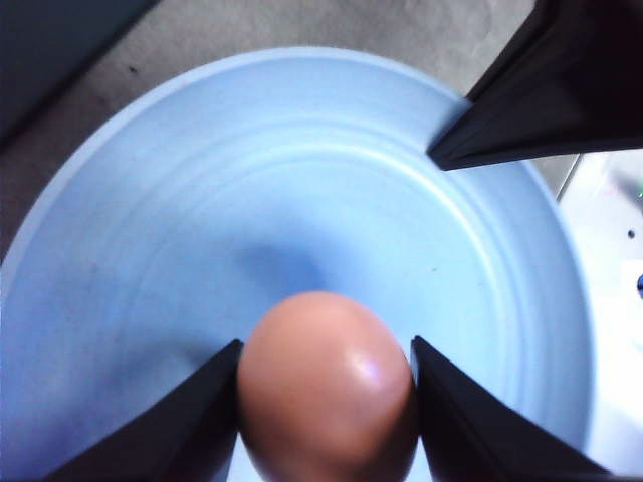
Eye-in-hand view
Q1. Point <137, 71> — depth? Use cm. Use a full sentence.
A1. The range from the camera to point <137, 71> is 25.3 centimetres.

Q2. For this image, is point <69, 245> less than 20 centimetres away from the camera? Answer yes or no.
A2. yes

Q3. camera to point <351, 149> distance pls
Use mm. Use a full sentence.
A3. From the viewpoint of this photo, point <351, 149> is 174 millimetres away.

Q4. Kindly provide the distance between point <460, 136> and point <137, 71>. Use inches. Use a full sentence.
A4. Measured in 3D, the distance from point <460, 136> to point <137, 71> is 7.4 inches.

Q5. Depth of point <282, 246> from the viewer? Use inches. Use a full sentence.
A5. The range from the camera to point <282, 246> is 6.9 inches.

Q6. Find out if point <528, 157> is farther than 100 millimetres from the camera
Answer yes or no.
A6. yes

